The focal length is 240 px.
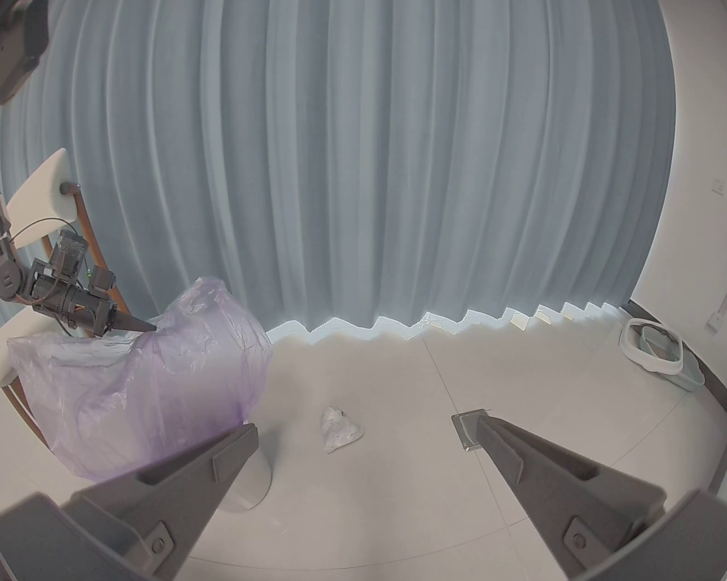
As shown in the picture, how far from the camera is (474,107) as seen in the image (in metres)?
0.60

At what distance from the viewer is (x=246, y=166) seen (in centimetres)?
63.2

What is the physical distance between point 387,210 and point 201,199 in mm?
613

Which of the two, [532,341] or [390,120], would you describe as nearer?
[390,120]

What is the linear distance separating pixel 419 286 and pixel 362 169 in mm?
449

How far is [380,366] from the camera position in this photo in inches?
30.73

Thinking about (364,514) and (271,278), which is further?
(271,278)

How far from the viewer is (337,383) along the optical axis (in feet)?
2.35

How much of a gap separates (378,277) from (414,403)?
17.33 inches

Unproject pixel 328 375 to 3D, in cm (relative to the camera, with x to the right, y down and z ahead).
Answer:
(-11.6, 27.9, 74.4)

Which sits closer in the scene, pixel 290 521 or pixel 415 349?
pixel 290 521

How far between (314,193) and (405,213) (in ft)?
0.97

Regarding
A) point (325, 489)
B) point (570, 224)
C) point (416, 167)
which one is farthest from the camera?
point (570, 224)

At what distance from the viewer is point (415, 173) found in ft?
2.26

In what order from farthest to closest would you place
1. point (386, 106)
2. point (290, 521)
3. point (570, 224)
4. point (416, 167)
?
point (570, 224)
point (416, 167)
point (386, 106)
point (290, 521)

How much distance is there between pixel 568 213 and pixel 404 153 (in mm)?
696

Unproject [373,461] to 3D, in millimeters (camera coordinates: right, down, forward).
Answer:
(22, 418, 492)

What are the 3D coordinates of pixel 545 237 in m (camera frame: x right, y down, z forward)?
(0.731, -0.230, 0.800)

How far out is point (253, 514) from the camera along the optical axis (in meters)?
0.36

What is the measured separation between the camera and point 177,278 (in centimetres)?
78.2

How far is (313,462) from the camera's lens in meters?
0.49

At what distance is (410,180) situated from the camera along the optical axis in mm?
706

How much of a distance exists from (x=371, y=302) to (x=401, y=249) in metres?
0.22
